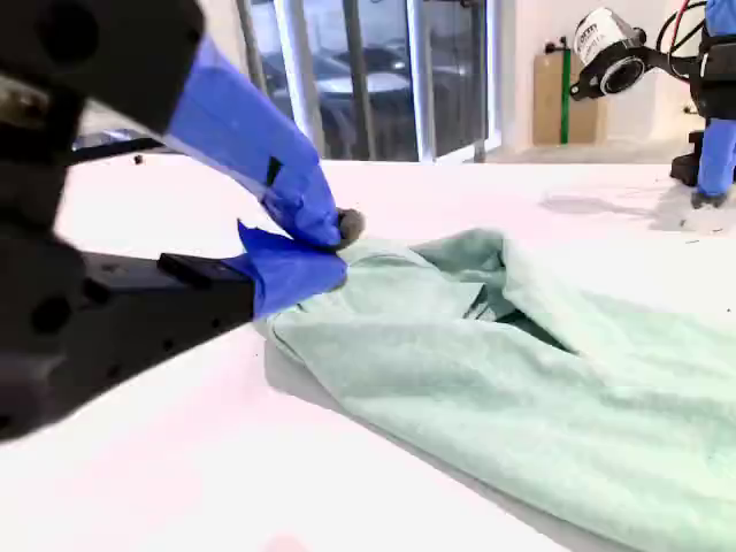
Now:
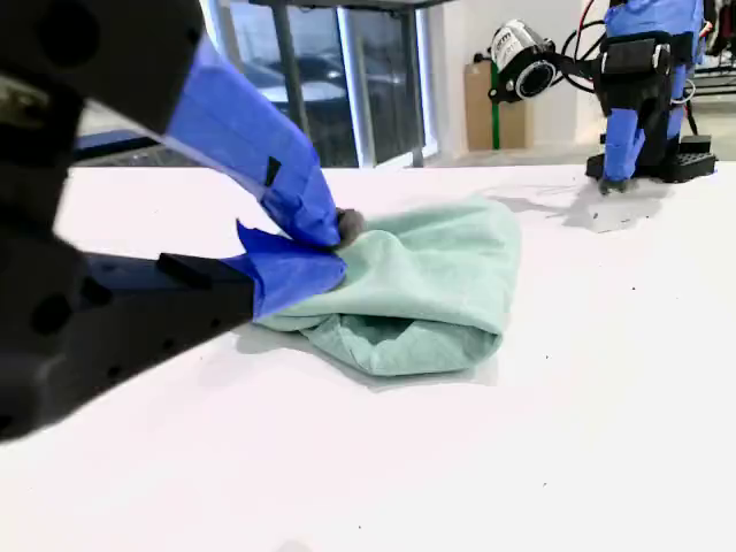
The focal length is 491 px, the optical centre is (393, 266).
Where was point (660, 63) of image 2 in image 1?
out of view
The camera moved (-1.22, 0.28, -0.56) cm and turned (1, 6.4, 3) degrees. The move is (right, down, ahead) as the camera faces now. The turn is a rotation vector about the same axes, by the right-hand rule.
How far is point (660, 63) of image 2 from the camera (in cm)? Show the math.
In image 1: out of view, so can't triangulate
Estimated depth: about 43.4 cm
